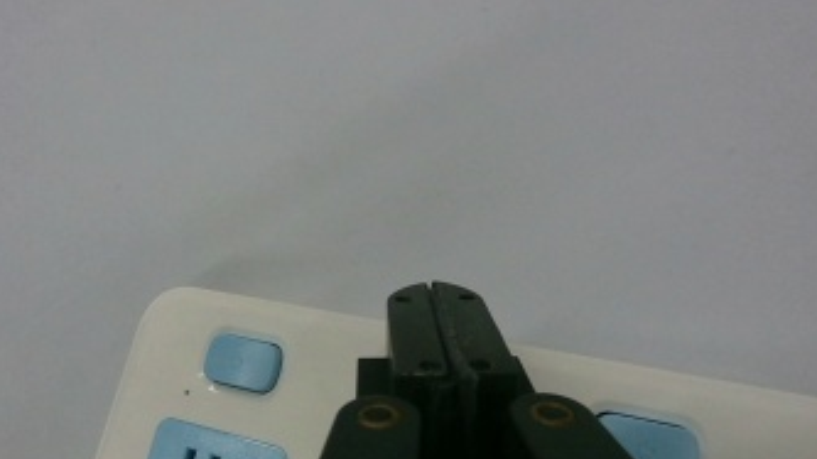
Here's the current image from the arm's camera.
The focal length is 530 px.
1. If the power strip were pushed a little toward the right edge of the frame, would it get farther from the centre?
No
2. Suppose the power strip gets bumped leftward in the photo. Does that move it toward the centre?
No
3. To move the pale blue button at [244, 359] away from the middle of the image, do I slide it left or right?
Left
